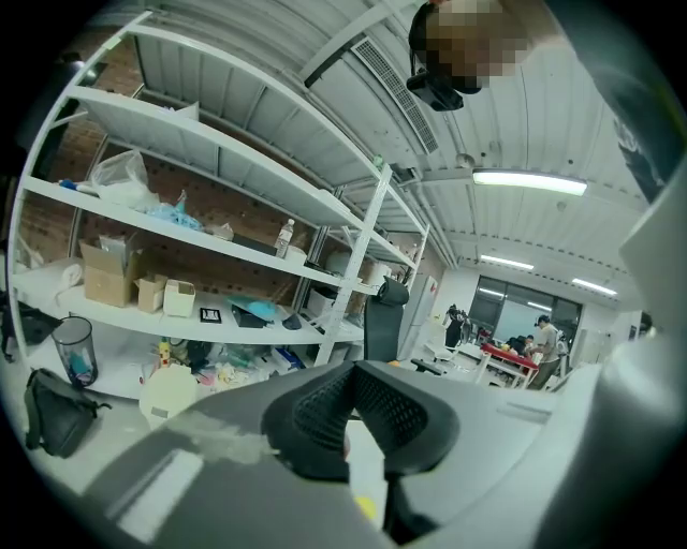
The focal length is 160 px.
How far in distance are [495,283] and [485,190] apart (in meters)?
3.303

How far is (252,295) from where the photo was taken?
49.14 inches

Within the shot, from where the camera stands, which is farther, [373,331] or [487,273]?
[487,273]

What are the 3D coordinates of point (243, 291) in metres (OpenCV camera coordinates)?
(-0.850, 0.109, 1.186)

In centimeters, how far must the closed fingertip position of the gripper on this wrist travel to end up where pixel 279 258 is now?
73.1

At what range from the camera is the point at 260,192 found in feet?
3.233

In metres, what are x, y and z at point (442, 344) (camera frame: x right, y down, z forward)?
(1.483, 1.045, 2.206)

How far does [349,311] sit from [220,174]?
1.823 meters

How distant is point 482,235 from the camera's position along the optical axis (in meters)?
2.637

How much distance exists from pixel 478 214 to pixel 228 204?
131.34 inches

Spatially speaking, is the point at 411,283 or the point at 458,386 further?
the point at 411,283

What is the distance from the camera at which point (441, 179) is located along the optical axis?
1659 millimetres

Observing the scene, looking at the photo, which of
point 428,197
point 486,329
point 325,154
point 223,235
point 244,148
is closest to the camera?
point 244,148

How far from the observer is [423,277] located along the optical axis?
7.462 ft

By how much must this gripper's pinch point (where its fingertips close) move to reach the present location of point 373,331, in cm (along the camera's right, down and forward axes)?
(13.6, 25.2, 76.9)

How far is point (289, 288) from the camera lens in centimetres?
145.2

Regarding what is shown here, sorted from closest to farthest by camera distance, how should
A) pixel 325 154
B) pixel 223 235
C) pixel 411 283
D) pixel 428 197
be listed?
pixel 223 235
pixel 325 154
pixel 411 283
pixel 428 197

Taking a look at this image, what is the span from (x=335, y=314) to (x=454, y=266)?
4.316 meters

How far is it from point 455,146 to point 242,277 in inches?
97.77

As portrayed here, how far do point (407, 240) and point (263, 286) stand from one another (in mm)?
2369

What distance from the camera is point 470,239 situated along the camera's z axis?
2797 mm

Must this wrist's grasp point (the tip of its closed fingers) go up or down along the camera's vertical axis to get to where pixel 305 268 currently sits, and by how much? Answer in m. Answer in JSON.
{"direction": "up", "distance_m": 0.103}

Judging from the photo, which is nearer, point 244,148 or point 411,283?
point 244,148

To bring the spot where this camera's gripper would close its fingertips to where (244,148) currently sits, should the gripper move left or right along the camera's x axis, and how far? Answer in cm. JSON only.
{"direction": "left", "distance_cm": 42.9}

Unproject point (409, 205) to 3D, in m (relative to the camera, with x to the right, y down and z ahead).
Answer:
(0.924, -1.083, 2.209)

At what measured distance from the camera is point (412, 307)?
228.8 cm

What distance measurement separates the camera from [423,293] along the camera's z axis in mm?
2237
